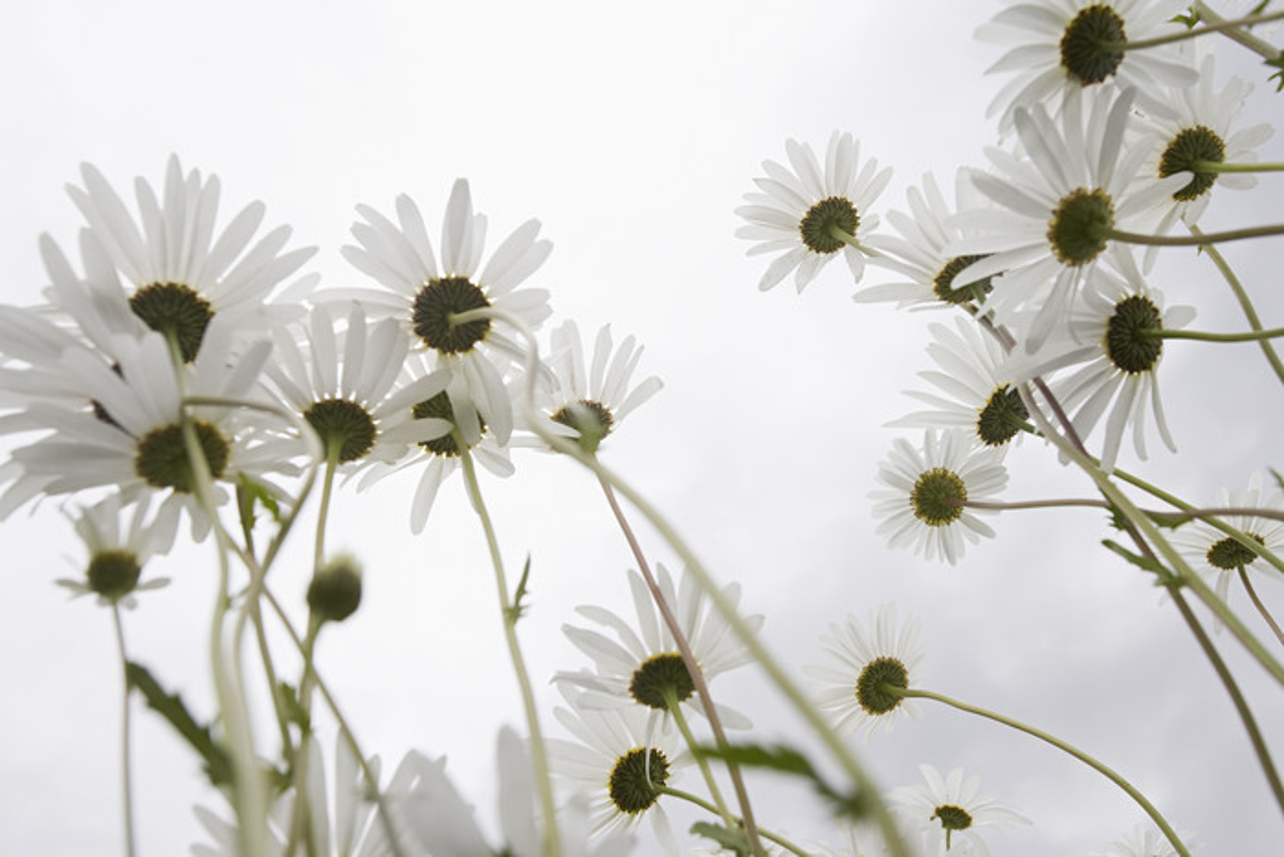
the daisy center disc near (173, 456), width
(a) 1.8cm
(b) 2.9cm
a
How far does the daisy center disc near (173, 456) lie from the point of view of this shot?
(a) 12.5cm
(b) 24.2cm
b
